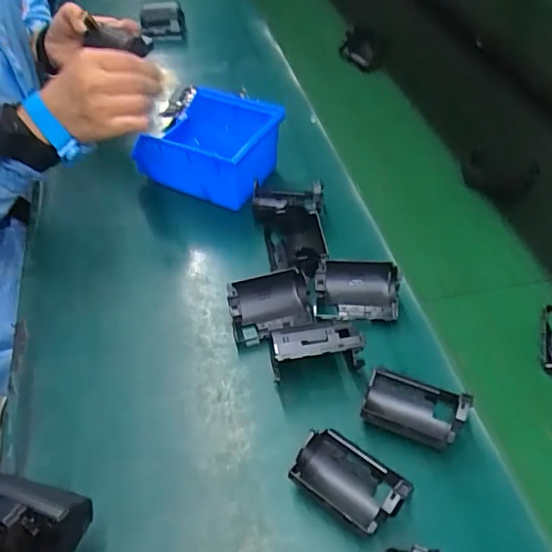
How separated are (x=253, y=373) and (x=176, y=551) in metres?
0.147

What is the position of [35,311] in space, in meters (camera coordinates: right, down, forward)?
(-0.224, 0.034, 0.477)

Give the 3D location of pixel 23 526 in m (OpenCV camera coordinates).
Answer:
(-0.134, 0.133, 0.265)

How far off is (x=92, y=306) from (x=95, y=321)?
0.021m

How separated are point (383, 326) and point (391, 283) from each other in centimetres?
4.4

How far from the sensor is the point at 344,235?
0.552 metres

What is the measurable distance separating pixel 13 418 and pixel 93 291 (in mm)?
142

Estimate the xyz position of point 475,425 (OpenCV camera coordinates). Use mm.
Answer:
(136, 103, 365)

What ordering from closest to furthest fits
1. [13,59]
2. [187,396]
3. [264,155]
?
[187,396], [264,155], [13,59]

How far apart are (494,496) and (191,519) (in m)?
0.199

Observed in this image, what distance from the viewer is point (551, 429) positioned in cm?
41.4

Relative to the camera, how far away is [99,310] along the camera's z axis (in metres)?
0.482

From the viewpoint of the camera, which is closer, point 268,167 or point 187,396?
point 187,396

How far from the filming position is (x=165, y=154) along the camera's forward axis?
0.554m

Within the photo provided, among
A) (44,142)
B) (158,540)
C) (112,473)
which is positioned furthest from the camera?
(44,142)

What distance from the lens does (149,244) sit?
559mm

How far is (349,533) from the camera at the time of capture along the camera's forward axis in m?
0.333

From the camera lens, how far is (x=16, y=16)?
0.697 m

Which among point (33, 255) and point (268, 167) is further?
point (268, 167)

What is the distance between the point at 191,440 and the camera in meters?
0.388

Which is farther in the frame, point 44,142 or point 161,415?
point 44,142

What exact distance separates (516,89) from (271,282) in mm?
745

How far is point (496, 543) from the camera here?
0.325 m
